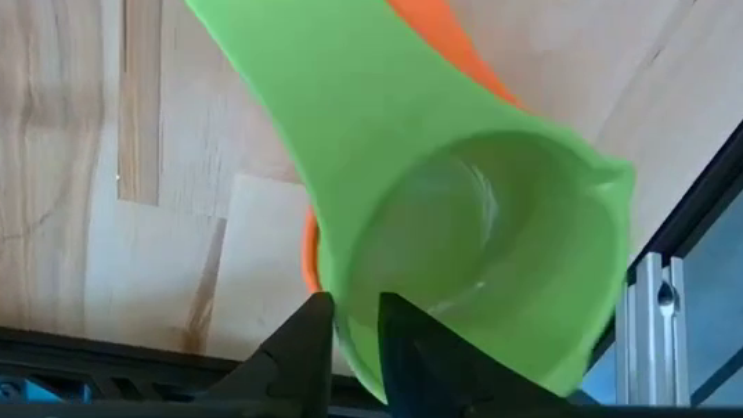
sideways offset the green cup at 469,200 vs gripper
Reply in plain English.
The side offset from the fingertips to the green cup at 469,200 works out to 3.6cm right.
which way in the cam pic up or down so the jaws face the green cup at 469,200
Reply in plain English.
To point right at the green cup at 469,200, the image-frame shift for the gripper is up.
